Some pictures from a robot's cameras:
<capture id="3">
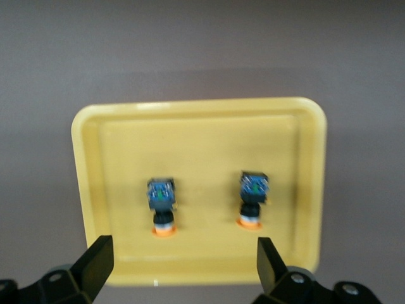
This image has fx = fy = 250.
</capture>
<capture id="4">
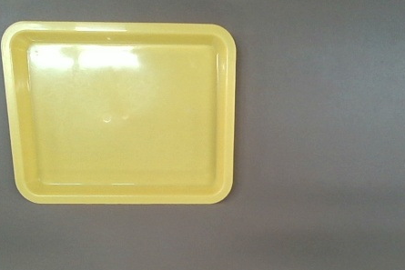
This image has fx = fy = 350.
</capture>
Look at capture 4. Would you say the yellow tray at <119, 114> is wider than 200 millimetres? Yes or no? yes
